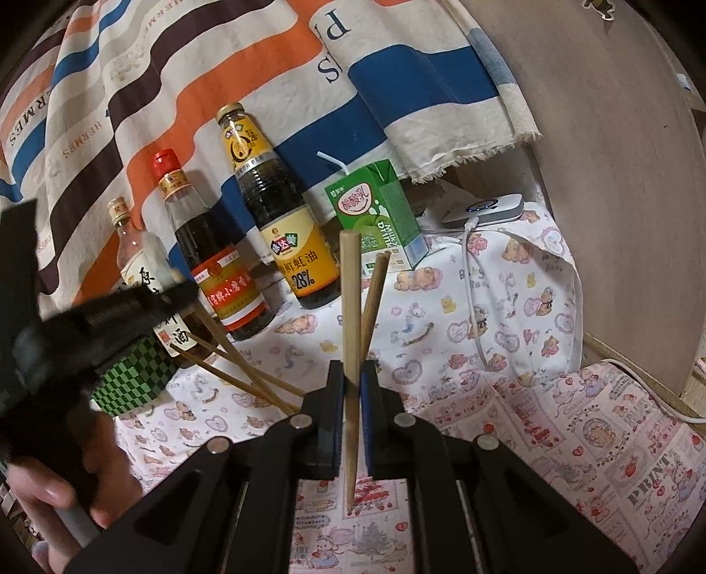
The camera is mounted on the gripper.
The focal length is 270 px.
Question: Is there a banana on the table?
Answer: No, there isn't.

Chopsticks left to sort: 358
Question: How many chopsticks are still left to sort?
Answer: There are 358 chopsticks left to sort.

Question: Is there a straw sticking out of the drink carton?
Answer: Yes, there is.

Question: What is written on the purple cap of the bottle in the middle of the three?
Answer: The cap on the middle bottle is red, not purple.

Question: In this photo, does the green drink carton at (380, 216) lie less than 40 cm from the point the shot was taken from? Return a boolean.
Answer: true

